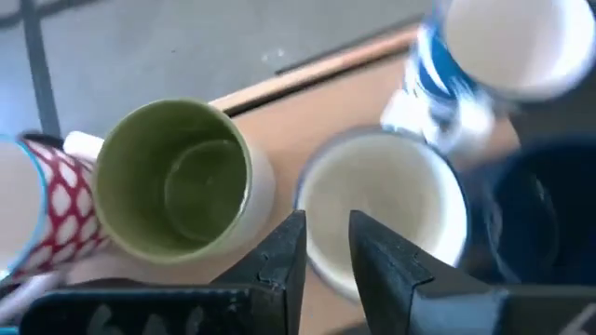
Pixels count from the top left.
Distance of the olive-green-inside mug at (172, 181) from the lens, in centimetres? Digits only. 24.7
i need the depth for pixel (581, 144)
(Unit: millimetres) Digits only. 181
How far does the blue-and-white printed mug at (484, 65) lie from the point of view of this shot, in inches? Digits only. 6.2
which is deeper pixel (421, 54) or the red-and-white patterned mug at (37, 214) pixel (421, 54)
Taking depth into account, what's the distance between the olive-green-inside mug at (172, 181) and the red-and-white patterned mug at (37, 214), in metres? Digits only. 0.097
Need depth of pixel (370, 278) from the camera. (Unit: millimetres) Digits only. 83
